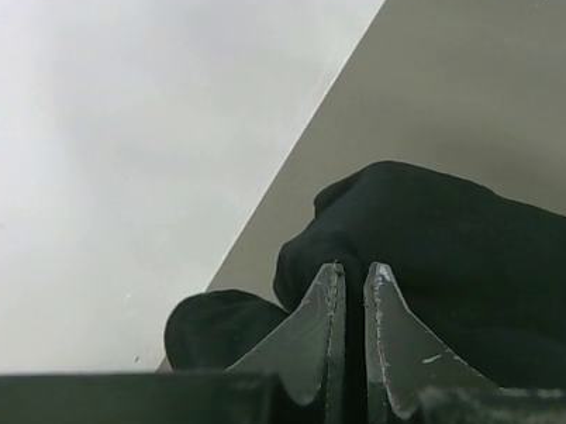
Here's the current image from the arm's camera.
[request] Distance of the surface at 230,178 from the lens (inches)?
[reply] About 24.5 in from the camera.
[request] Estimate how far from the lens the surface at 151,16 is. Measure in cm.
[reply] 47.8 cm or so.
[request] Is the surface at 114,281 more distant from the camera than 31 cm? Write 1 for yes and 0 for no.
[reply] 1
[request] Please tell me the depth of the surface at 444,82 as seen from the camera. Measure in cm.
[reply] Looks like 60.2 cm.
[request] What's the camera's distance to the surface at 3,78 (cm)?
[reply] Roughly 42.0 cm from the viewpoint.
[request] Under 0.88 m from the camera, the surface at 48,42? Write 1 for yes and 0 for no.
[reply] 1
